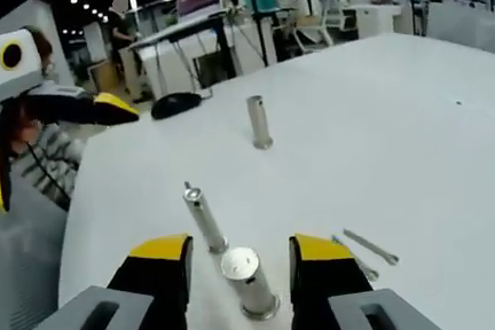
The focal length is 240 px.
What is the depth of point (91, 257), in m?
0.19
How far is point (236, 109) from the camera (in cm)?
43.6
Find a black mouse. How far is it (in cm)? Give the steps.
Location: (173, 103)
Edges: (152, 112), (197, 94)
Span in the image = sqrt((197 - 152)^2 + (112 - 94)^2) = 48 px
True span ≈ 10.3 cm
Distance = focal length * true span / span in the image = 240 * 10.3 / 48 = 51.5 cm
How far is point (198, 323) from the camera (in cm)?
12.7
